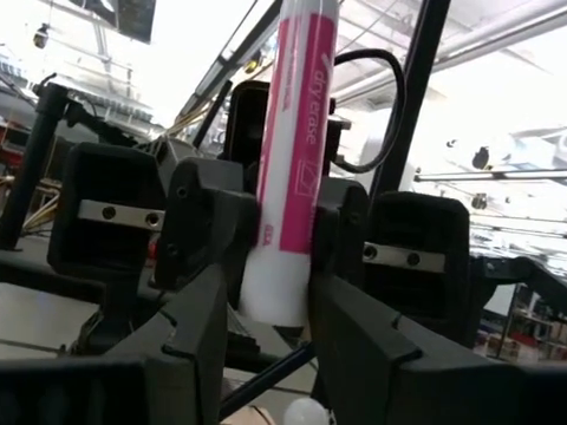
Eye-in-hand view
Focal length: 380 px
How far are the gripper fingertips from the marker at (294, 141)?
1.6 in
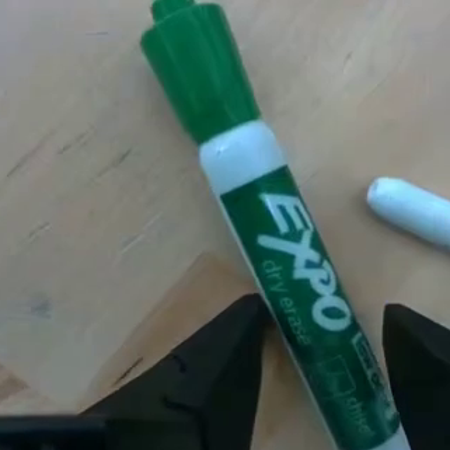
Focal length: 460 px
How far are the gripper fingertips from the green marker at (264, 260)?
1.1 in
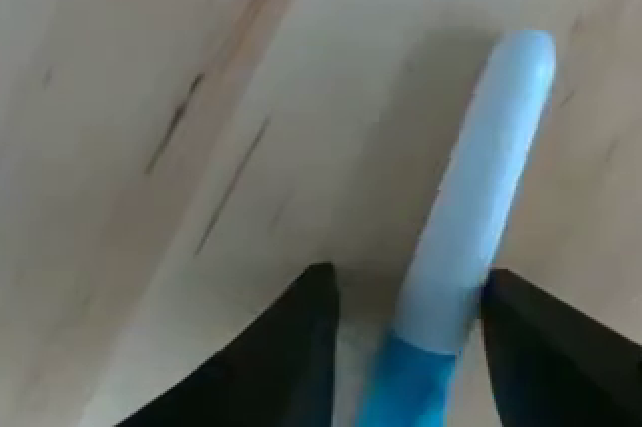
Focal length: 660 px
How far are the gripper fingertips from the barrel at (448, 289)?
0.8 in
